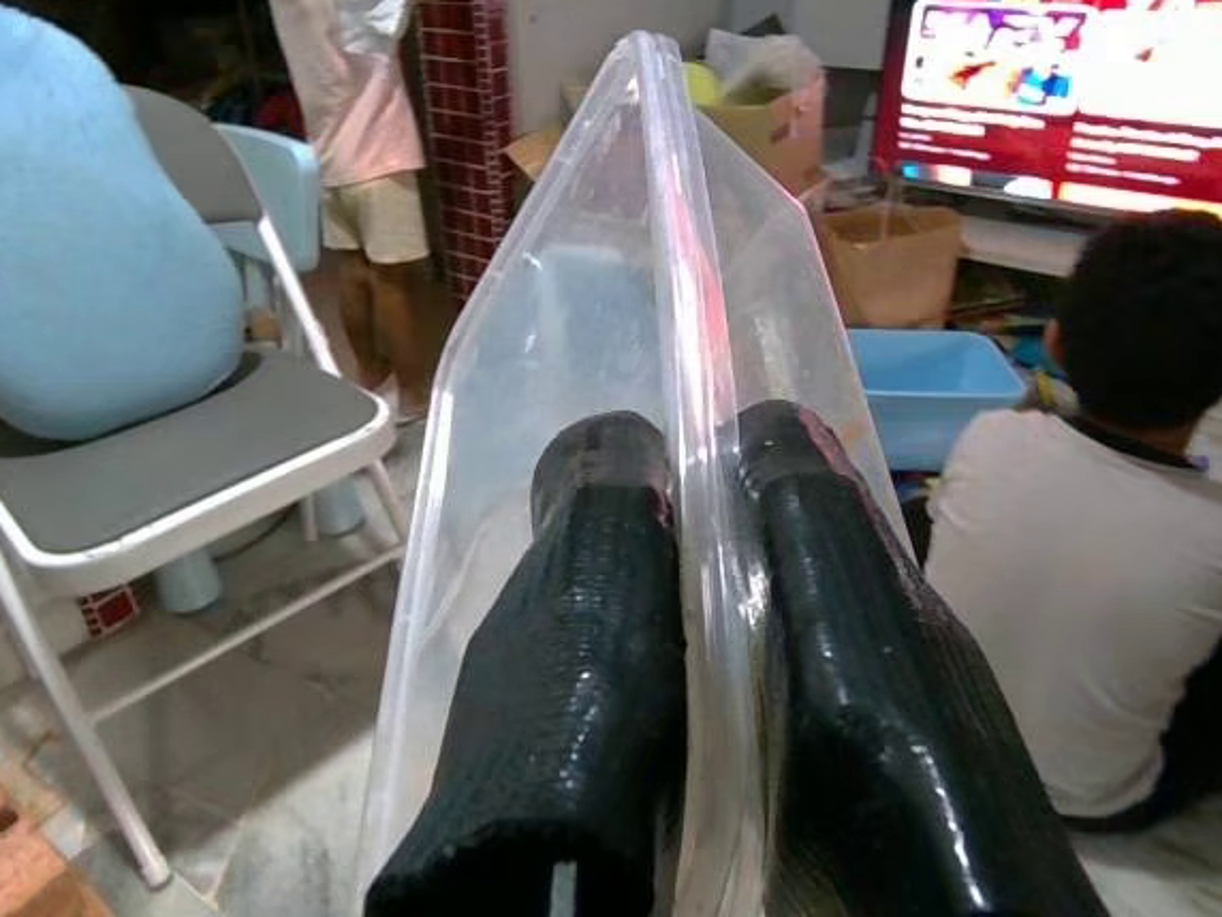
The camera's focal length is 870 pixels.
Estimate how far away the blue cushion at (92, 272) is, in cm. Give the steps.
Physical size ≈ 41.7 cm
Edge pixels: (92, 56), (92, 437)
Apparent size = 437 − 56 = 381 px
Distance = focal length × physical size / apparent size = 870 × 41.7 / 381 = 95.2 cm
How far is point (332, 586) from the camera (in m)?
1.07
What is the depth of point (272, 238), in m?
1.09
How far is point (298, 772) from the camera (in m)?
1.03
